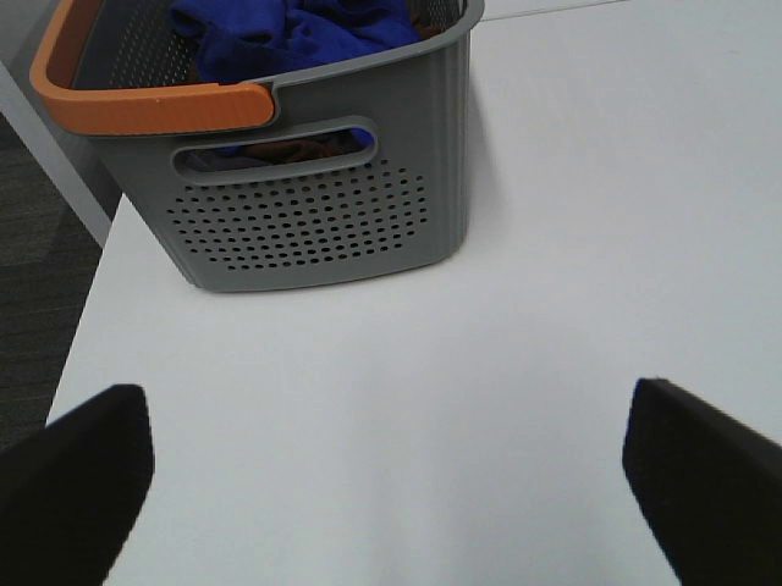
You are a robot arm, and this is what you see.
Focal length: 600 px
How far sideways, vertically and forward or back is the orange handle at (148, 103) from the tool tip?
12.2 cm to the left, then 4.0 cm up, then 22.6 cm forward

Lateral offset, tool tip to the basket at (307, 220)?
5.0 cm to the left

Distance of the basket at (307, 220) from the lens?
~40.1 cm

